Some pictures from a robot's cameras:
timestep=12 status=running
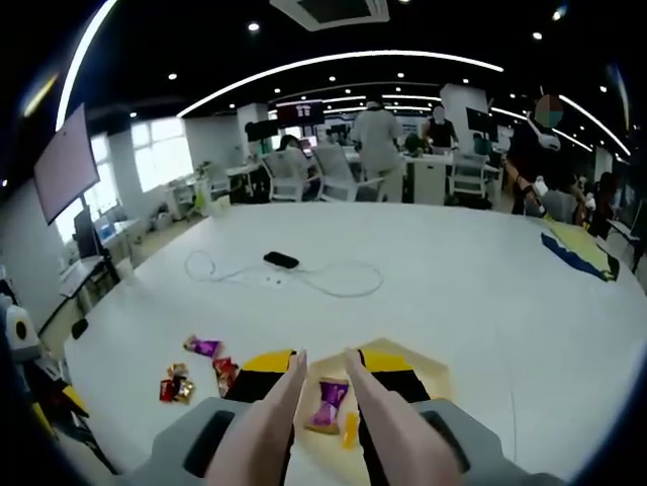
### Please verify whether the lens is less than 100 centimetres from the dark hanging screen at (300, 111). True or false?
False.

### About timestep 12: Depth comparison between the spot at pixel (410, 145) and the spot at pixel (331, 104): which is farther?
The spot at pixel (331, 104).

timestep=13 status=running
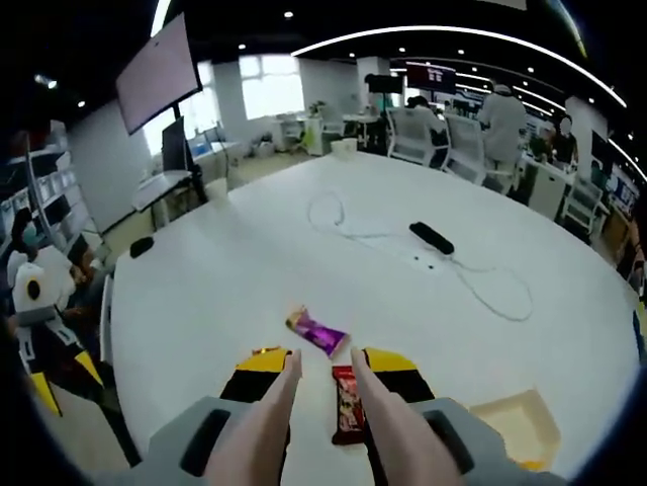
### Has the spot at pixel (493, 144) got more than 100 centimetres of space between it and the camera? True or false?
True.

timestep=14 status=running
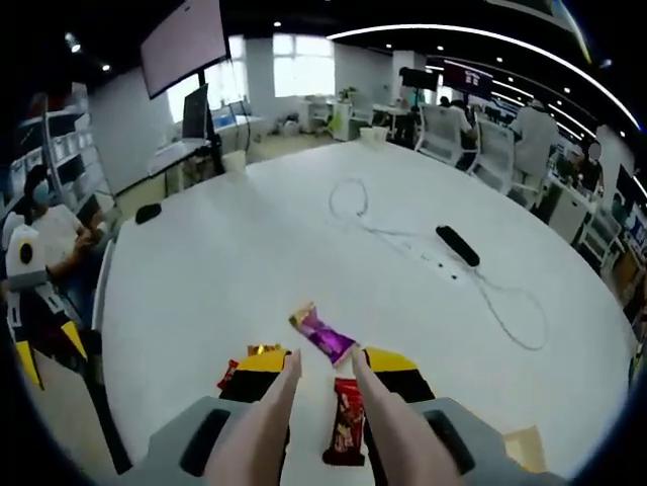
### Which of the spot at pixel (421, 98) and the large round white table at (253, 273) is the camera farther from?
The spot at pixel (421, 98).

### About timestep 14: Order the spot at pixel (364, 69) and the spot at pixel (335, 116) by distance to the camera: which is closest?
The spot at pixel (335, 116).

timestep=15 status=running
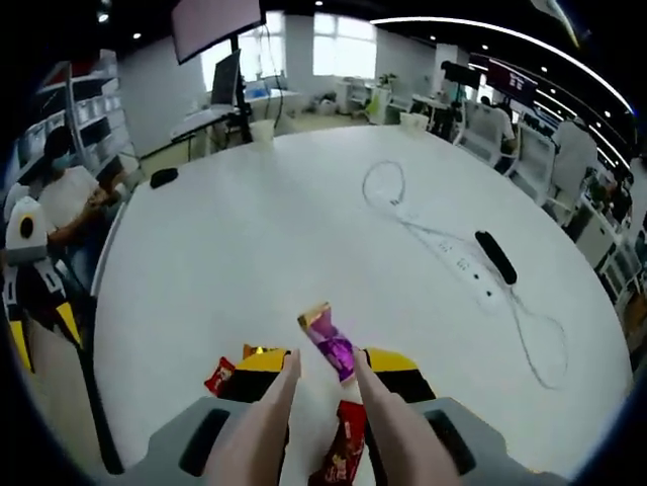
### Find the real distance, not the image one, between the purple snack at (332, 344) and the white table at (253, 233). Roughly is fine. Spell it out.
Twenty-one centimetres.

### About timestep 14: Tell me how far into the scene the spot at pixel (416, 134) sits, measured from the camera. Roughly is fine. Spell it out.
Three hundred thirty-four centimetres.

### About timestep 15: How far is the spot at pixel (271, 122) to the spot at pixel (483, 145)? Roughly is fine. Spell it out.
One hundred seventy-three centimetres.

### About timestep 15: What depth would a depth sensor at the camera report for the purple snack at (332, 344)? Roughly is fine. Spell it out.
Nineteen centimetres.

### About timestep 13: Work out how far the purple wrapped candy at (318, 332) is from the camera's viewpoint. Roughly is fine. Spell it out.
Twenty-seven centimetres.

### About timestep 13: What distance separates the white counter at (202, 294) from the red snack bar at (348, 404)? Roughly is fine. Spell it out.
Thirty-two centimetres.

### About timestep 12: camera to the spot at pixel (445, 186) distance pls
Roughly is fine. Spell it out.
Two hundred twenty-eight centimetres.

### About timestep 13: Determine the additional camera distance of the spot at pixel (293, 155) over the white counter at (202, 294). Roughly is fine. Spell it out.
Three hundred seventy-six centimetres.

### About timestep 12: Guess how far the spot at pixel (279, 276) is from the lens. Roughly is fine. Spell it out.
Fifty-two centimetres.

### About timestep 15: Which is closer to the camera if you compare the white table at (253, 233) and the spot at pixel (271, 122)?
The white table at (253, 233).

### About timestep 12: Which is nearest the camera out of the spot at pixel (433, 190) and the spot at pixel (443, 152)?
The spot at pixel (433, 190).

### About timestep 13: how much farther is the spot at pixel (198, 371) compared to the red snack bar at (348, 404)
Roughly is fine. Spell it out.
Five centimetres.

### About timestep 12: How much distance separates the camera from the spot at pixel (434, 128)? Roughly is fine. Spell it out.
Two hundred ninety-one centimetres.

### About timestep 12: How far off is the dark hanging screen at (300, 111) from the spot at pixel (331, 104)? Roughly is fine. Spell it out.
Three hundred fifty-four centimetres.

